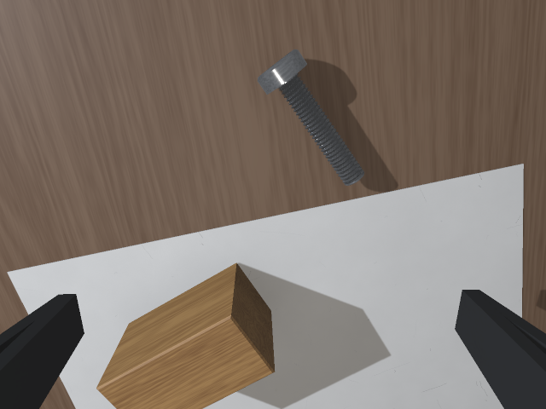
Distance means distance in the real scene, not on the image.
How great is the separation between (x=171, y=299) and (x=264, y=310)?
74 mm

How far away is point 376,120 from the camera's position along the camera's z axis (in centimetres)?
26.2

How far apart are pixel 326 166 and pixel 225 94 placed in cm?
8.4

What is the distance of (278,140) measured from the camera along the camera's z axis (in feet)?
0.864

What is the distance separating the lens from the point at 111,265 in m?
0.289

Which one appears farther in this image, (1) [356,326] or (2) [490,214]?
(1) [356,326]

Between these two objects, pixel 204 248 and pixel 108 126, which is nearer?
pixel 108 126

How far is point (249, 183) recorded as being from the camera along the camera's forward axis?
273 millimetres

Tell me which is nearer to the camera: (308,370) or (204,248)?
(204,248)

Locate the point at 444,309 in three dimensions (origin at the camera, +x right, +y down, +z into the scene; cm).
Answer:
(14.0, 8.6, 31.4)

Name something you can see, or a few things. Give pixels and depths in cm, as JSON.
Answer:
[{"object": "bolt", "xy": [310, 114], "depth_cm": 23.8}, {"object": "block", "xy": [193, 348], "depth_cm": 23.4}]

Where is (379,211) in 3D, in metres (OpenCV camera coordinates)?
(0.078, 0.005, 0.283)

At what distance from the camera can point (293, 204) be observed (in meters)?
0.279

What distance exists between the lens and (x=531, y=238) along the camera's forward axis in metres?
0.296

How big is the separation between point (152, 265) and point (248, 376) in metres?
0.109

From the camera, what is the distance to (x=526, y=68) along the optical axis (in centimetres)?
25.4

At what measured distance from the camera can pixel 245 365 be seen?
24.0 cm

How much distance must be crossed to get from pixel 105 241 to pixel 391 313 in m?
0.230
